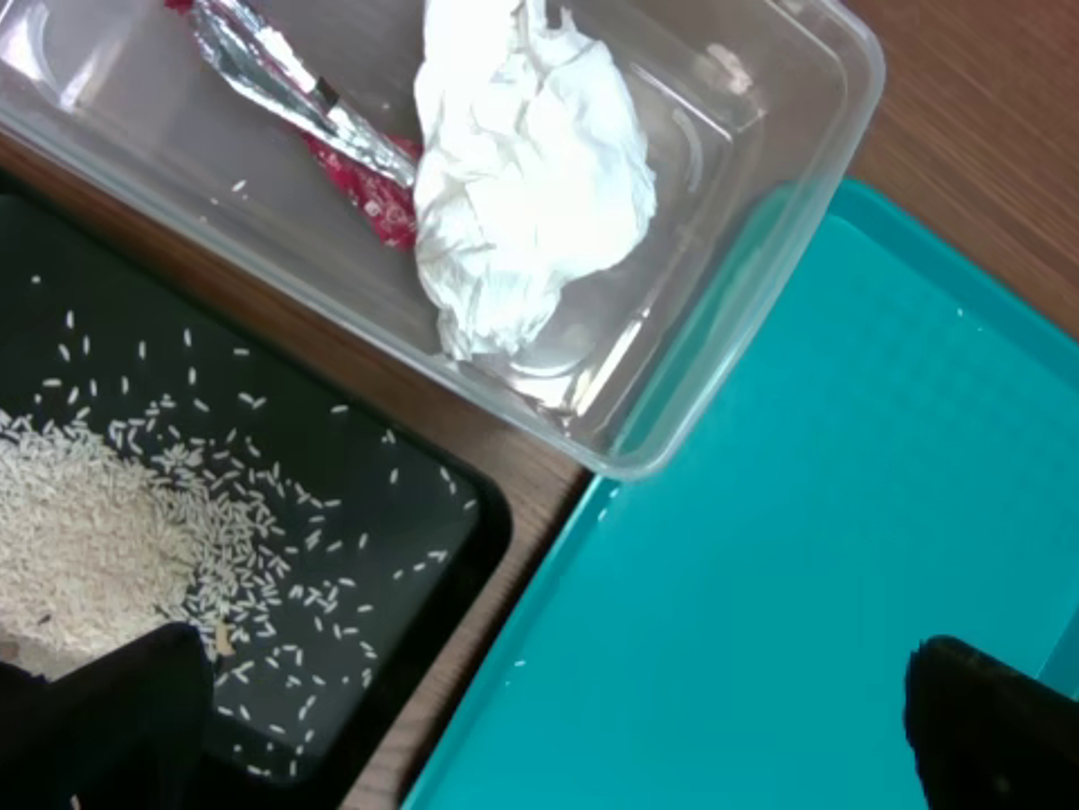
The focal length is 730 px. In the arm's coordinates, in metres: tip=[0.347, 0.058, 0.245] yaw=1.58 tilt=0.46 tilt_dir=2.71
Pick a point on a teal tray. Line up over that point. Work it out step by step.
Teal tray: pixel (922, 487)
Spot straight below the gripper: (450, 454)
Gap right in the picture ≈ 0.251 m
Gap up in the picture ≈ -0.020 m
Picture right, in the arm's axes = (cos(yaw), sin(yaw)) = (cos(1.58), sin(1.58)) = (-0.009, 1.000)
Picture up, in the arm's axes = (-sin(yaw), cos(yaw)) = (-1.000, -0.009)
Move = gap right × picture right + gap up × picture up = 0.251 × (-0.009, 1.000) + (-0.020) × (-1.000, -0.009) = (0.018, 0.251) m
Target = tip + move = (0.347, 0.058) + (0.018, 0.251) = (0.365, 0.309) m
Length of the move = √(0.018² + 0.251²) = 0.252 m
Lined up to begin with (within 0.02 m)? 0.252 ≥ 0.02, so no
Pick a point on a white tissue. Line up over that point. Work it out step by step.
White tissue: pixel (538, 178)
Spot straight below the gripper: (450, 454)
Gap right in the picture ≈ 0.032 m
Gap up in the picture ≈ 0.117 m
Picture right, in the arm's axes = (cos(yaw), sin(yaw)) = (cos(1.58), sin(1.58)) = (-0.009, 1.000)
Picture up, in the arm's axes = (-sin(yaw), cos(yaw)) = (-1.000, -0.009)
Move = gap right × picture right + gap up × picture up = 0.032 × (-0.009, 1.000) + 0.117 × (-1.000, -0.009) = (-0.117, 0.031) m
Target = tip + move = (0.347, 0.058) + (-0.117, 0.031) = (0.230, 0.089) m
Length of the move = √((-0.117)² + 0.031²) = 0.121 m
Lined up to begin with (within 0.02 m)? 0.121 ≥ 0.02, so no
